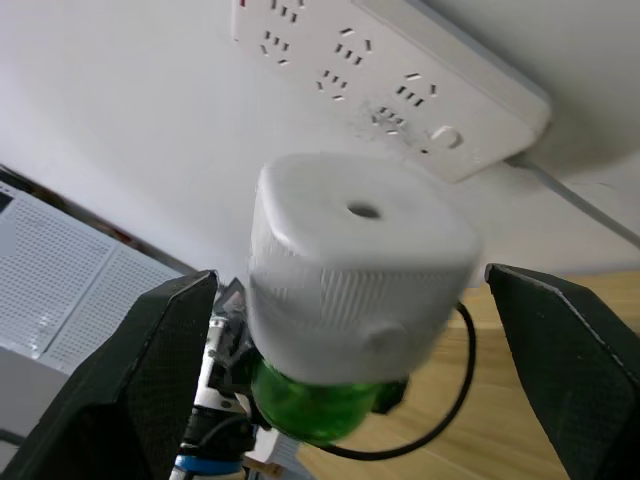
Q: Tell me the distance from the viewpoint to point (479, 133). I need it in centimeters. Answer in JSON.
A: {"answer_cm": 21.9}
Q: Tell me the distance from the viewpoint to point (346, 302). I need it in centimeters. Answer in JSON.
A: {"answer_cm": 8.3}
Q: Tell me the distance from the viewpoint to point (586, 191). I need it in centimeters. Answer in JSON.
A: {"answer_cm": 26.5}
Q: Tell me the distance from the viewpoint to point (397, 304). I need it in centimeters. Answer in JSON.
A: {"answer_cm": 8.6}
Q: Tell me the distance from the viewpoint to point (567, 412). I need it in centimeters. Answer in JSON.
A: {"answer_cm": 6.9}
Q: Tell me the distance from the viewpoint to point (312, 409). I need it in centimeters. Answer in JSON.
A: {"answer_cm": 11.1}
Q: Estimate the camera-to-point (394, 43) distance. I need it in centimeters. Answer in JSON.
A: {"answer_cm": 19.5}
